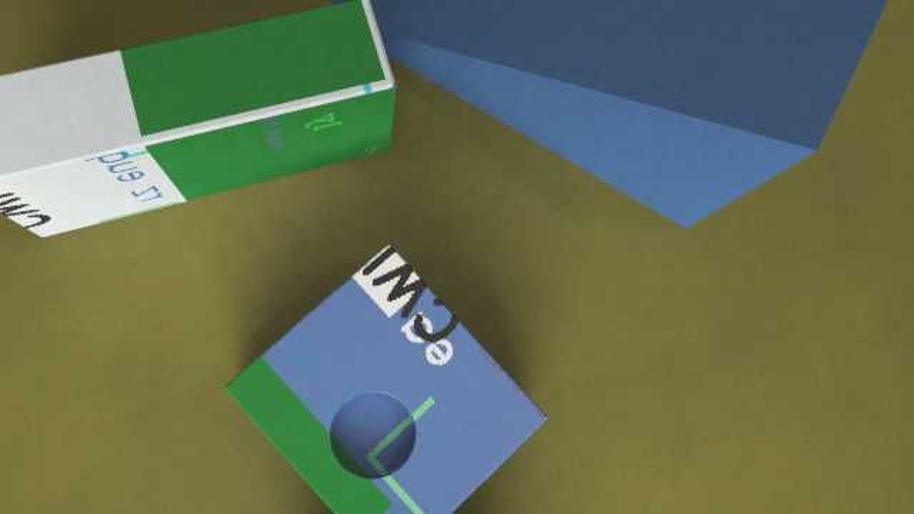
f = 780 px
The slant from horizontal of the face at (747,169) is 90°.
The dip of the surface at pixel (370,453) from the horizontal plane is 0°.
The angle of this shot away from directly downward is 14°.
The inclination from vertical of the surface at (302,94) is 90°.
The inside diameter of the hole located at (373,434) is 2.3 centimetres.
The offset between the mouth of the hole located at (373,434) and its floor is 0.7 centimetres.
